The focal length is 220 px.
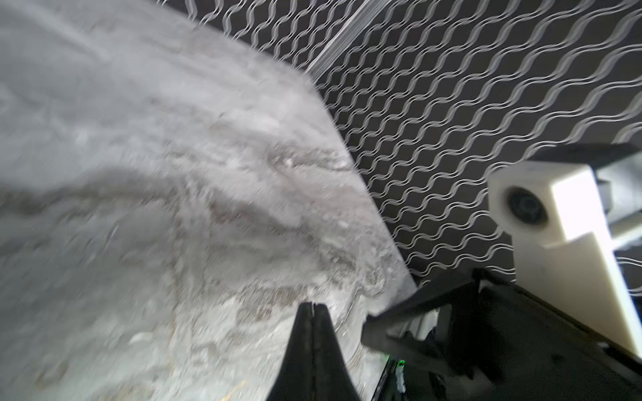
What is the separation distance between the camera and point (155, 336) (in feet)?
0.672

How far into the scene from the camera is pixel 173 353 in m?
0.208

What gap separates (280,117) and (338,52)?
376 millimetres

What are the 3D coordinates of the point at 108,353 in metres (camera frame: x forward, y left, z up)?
(0.181, 0.167, -0.125)

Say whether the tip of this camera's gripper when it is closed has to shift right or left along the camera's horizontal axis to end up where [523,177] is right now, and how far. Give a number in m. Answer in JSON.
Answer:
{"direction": "right", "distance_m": 0.096}

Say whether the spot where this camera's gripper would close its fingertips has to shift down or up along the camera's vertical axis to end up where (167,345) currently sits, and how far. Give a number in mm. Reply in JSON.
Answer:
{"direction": "down", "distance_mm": 86}

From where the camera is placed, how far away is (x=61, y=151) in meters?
0.214

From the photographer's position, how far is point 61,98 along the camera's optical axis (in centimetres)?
23.2

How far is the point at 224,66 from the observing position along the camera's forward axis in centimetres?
44.9

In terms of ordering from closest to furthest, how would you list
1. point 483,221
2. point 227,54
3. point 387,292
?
point 227,54 < point 387,292 < point 483,221

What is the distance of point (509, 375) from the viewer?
0.416 feet

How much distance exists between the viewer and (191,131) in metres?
0.327

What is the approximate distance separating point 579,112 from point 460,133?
0.198 m

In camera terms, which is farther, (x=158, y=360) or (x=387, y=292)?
(x=387, y=292)

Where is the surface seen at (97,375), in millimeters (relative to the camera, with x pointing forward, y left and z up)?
(172, 167, -135)

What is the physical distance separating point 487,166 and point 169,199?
647 mm

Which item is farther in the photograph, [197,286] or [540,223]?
[197,286]

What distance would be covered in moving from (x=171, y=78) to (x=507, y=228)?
43.0cm

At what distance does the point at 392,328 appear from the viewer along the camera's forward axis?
0.136 m

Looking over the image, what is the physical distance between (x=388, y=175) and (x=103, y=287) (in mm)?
650

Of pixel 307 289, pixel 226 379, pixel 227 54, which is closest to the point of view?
pixel 226 379

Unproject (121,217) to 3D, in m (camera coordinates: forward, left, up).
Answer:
(0.225, 0.195, -0.028)

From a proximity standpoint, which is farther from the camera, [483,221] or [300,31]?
[300,31]

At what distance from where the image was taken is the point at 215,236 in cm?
28.5

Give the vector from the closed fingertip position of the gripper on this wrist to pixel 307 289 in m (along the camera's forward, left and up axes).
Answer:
(0.259, 0.012, -0.099)

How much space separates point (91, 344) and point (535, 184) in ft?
1.007

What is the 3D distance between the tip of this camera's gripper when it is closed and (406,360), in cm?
9.3
